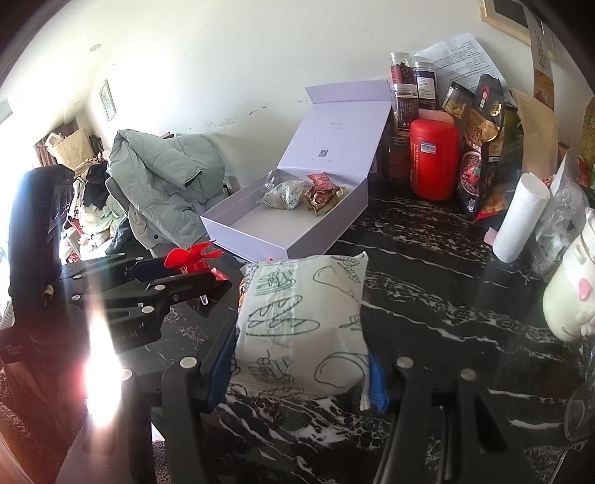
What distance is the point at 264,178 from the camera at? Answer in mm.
484 millimetres
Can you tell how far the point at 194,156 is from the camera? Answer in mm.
861 millimetres
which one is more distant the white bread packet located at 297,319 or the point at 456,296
the point at 456,296
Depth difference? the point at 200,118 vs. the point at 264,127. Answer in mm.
113 millimetres
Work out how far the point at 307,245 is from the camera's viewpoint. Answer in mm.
299 millimetres
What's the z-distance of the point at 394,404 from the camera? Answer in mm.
61 millimetres
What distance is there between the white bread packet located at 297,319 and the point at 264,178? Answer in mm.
445 millimetres
